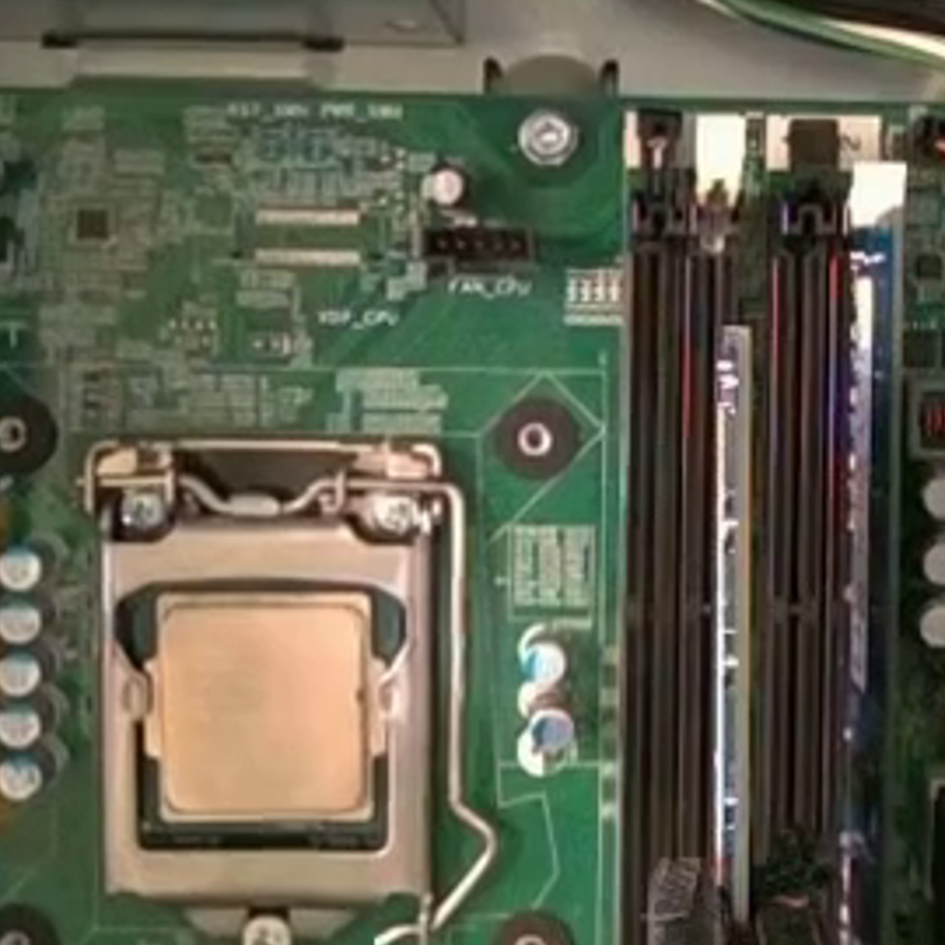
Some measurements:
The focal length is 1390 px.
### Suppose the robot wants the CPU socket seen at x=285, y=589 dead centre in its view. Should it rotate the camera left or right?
left

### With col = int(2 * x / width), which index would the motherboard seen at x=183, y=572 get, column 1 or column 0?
column 0

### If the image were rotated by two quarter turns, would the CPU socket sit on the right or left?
right

